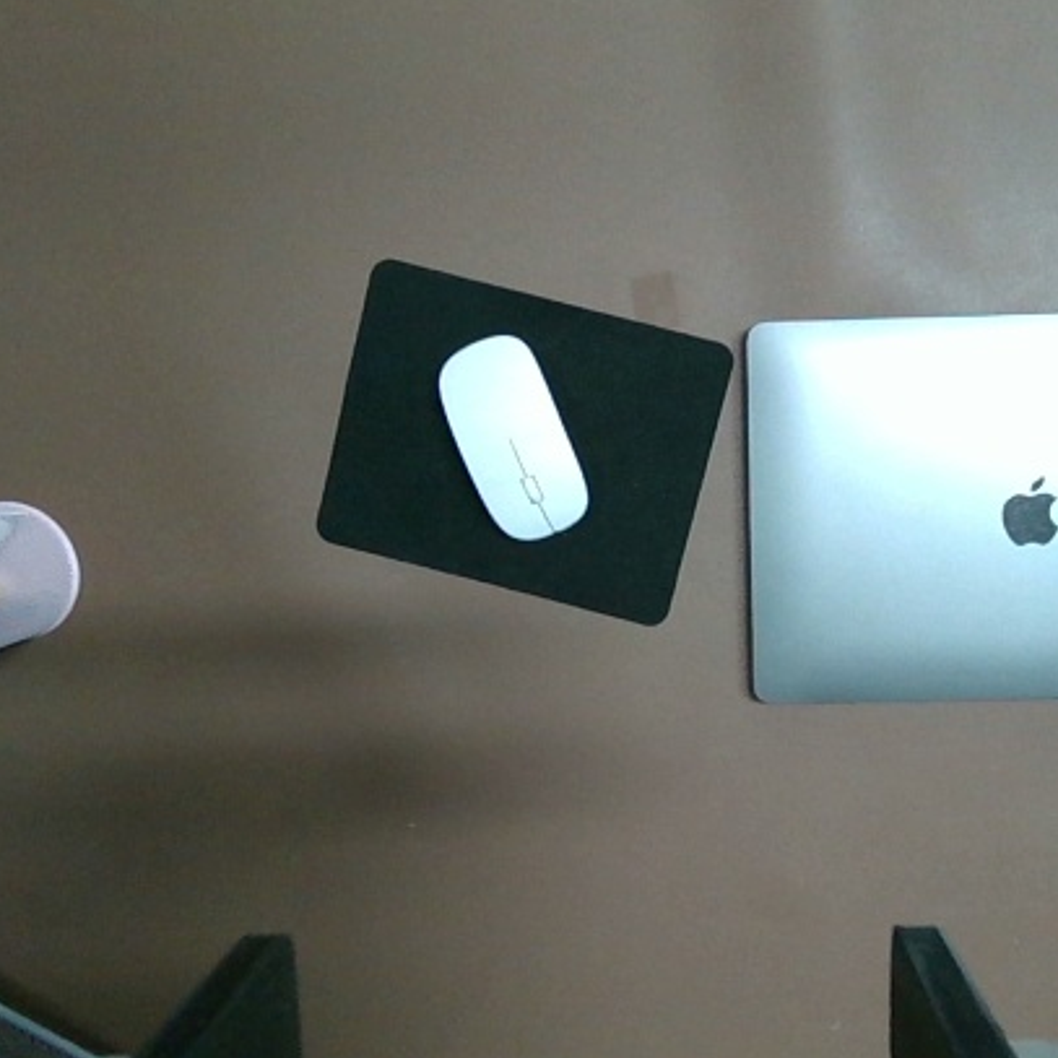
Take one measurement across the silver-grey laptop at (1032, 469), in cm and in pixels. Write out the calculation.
Real size: about 20.7 cm
Opposite edges: (1029, 318), (1037, 695)
Size in the image = sqrt((1037 - 1029)^2 + (695 - 318)^2) = 377 px
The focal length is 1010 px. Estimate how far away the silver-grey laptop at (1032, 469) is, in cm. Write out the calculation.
Depth = focal length * real size / size in the image = 1010 * 20.7 / 377 = 55.5 cm
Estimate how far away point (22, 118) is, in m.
0.55
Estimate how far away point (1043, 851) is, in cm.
58.1
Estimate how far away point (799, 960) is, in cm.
59.5
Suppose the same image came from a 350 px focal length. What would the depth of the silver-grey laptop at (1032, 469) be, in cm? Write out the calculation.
Depth = focal length * real size / size in the image = 350 * 20.7 / 377 = 19.2 cm
